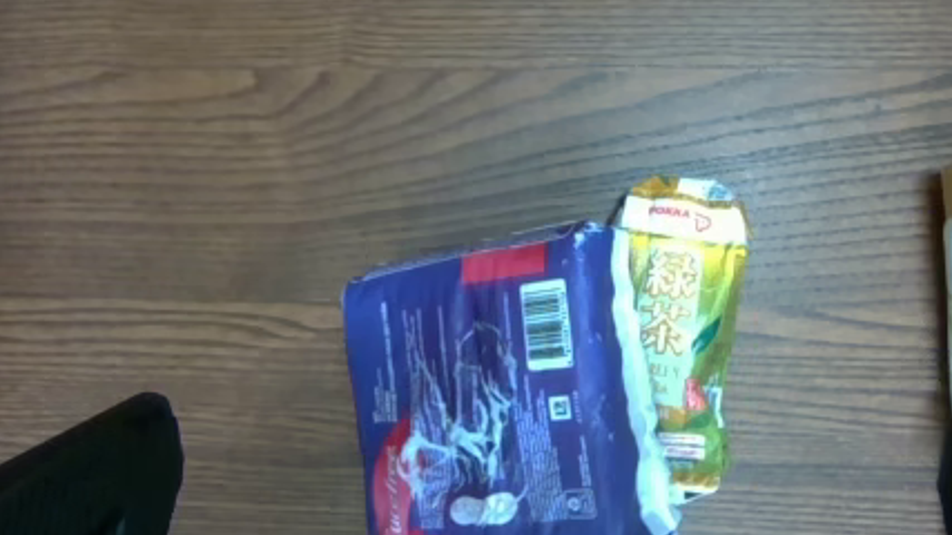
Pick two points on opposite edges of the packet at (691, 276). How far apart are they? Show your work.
Real span ≈ 12.6 cm
Edge pixels: (672, 178), (728, 457)
Span in pixels = √((728 − 672)² + (457 − 178)²) = 285 px
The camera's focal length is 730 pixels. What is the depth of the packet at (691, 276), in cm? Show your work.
Depth = focal length × real span / span in pixels = 730 × 12.6 / 285 = 32.3 cm
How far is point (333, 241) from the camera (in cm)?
37.2
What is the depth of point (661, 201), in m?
0.331
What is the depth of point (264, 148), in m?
0.382
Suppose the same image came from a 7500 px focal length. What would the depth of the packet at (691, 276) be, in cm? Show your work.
Depth = focal length × real span / span in pixels = 7500 × 12.6 / 285 = 331.6 cm
